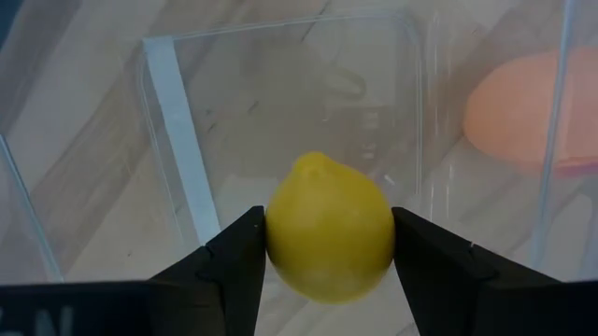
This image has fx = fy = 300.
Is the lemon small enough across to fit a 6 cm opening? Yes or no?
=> Yes.
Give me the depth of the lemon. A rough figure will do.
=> About 8 cm.
